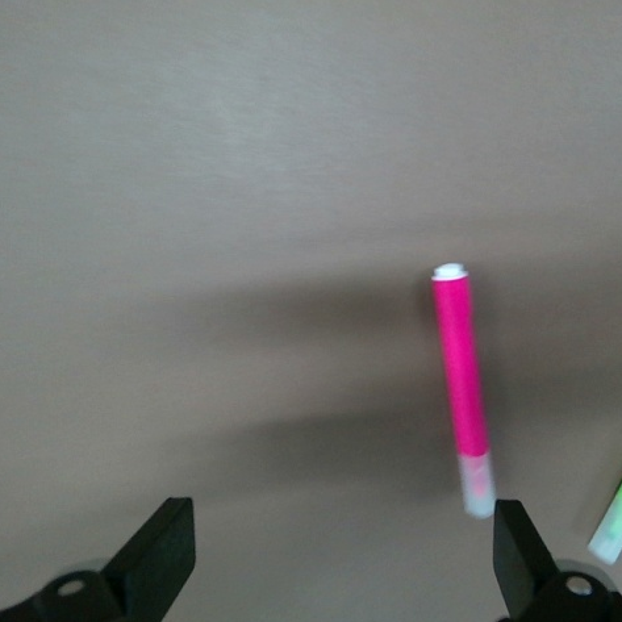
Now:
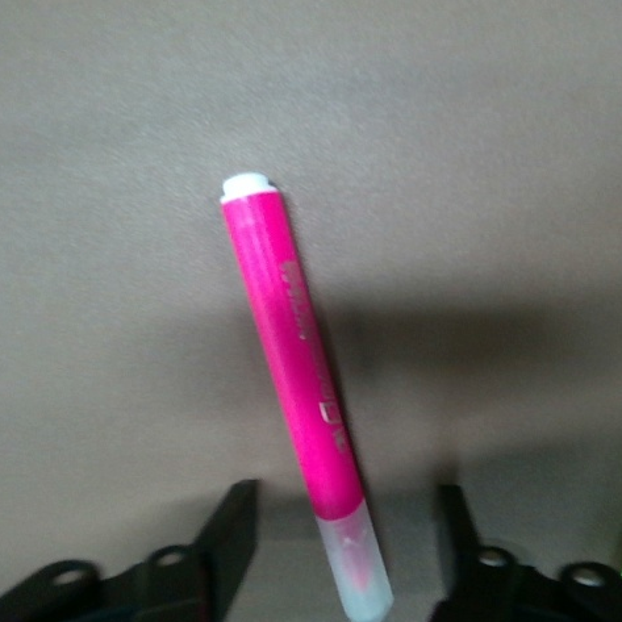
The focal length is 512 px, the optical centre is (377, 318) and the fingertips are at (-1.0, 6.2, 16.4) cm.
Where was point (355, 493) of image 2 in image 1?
[486, 446]
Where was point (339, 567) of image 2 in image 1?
[469, 483]
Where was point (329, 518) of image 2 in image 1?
[469, 456]
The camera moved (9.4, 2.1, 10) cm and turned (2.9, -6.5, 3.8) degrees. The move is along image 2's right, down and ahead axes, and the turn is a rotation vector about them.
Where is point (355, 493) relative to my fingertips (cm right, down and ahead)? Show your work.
Same point in image 1: (486, 446)
Lens distortion: small
With the camera's turn undone = (486, 446) rotated by (-2.9, 6.5, -3.8) degrees = (560, 469)
Shift in x = 560 - 355 = 205 px
Pixels from centre = 560 - 377 = 183 px
Depth = (focal length × move right - pixels from centre × move ahead) / shift = (512 × 9.4 - 183 × 10) / 205 = (4812.8 - 1830) / 205 = 2982.8 / 205 = 14.6 cm
Right of the camera = (x - centre x) × depth / focal length = (355 - 377) × 14.6 / 512 = -0.6 cm
Down from the camera = (y - centre y) × depth / focal length = (493 - 318) × 14.6 / 512 = 5.0 cm
From the fingertips = (right, down, depth) - fingertips = (-0.6, 5.0, 14.6) - (-1.0, 6.2, 16.4) = (0.4, -1.2, -1.8) cm
Between the fingers? maybe
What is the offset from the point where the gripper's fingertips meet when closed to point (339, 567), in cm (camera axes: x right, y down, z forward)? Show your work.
Same point in image 1: (469, 483)
Lens distortion: small
With the camera's turn undone = (469, 483) rotated by (-2.9, 6.5, -3.8) degrees = (545, 509)
Shift in x = 545 - 339 = 206 px
Pixels from centre = 545 - 377 = 168 px
Depth = (focal length × move right - pixels from centre × move ahead) / shift = (512 × 9.4 - 168 × 10) / 206 = (4812.8 - 1680) / 206 = 3132.8 / 206 = 15.2 cm
Right of the camera = (x - centre x) × depth / focal length = (339 - 377) × 15.2 / 512 = -1.1 cm
Down from the camera = (y - centre y) × depth / focal length = (567 - 318) × 15.2 / 512 = 7.4 cm
From the fingertips = (right, down, depth) - fingertips = (-1.1, 7.4, 15.2) - (-1.0, 6.2, 16.4) = (-0.1, 1.2, -1.2) cm
Between the fingers? maybe
